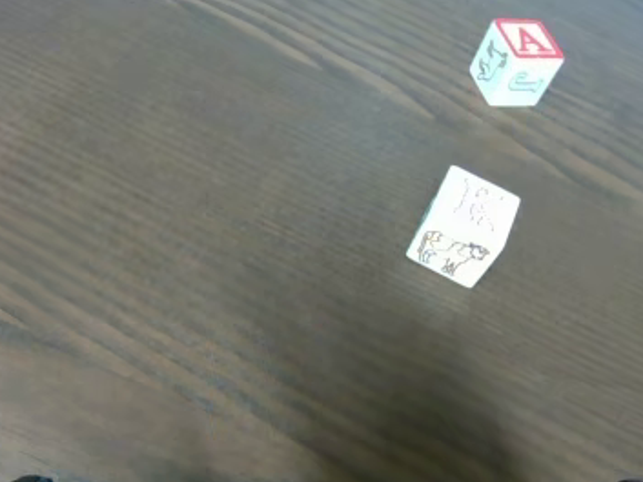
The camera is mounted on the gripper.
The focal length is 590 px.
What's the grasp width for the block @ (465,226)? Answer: about 31 millimeters
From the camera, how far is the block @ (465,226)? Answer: about 219 millimeters
